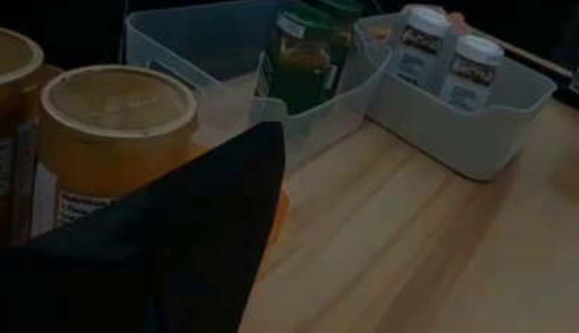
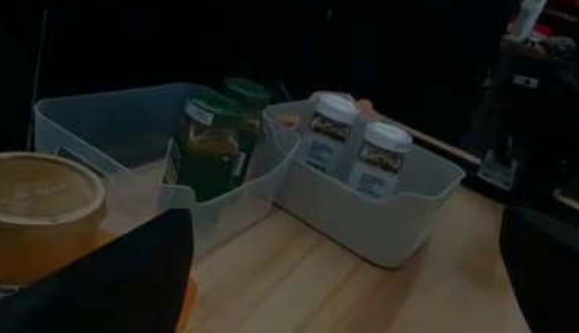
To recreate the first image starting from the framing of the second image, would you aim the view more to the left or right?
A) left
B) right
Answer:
A
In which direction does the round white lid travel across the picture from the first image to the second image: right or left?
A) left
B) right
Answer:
A
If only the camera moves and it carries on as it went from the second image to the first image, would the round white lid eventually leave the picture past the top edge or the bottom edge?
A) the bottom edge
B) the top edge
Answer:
B
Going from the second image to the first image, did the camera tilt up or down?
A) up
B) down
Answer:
B
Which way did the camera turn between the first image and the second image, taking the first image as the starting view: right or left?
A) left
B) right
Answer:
B
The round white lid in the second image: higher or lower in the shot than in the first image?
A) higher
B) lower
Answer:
B
